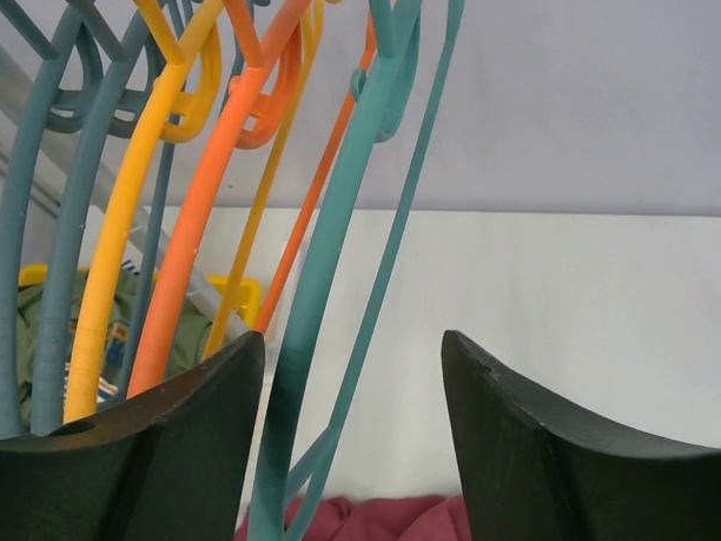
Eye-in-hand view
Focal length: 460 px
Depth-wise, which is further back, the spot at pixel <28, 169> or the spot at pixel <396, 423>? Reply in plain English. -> That would be the spot at pixel <396, 423>.
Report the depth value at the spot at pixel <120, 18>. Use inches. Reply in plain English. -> 19.0 inches from the camera.
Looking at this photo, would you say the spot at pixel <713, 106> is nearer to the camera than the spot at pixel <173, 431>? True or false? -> False
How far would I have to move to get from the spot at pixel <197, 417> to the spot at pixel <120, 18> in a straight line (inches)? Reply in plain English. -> Just about 21.3 inches.
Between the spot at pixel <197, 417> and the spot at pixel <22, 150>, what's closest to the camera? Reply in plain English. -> the spot at pixel <197, 417>
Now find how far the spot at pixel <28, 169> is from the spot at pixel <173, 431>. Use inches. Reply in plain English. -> roughly 5.7 inches
